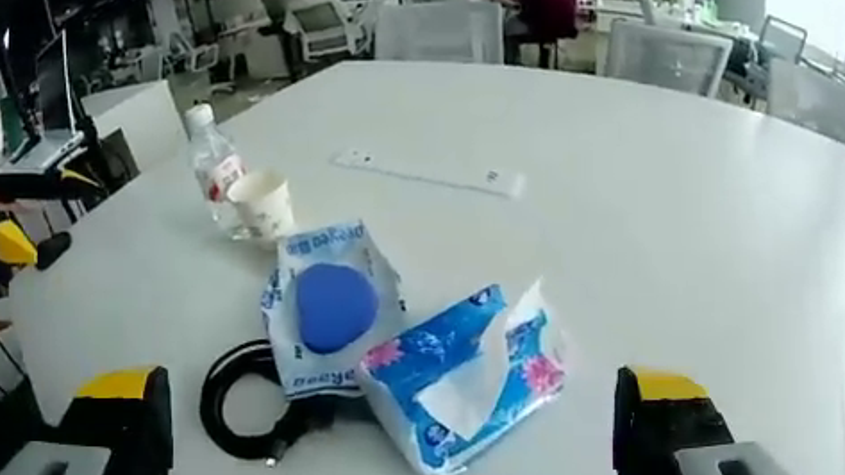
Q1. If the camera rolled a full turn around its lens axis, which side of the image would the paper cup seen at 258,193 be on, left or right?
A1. Left

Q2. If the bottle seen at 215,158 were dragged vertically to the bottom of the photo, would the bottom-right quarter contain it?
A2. No

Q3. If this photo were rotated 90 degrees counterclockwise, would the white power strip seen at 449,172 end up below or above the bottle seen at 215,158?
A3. Above

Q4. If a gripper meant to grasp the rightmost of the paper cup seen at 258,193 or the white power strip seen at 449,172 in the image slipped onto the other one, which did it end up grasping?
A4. The paper cup

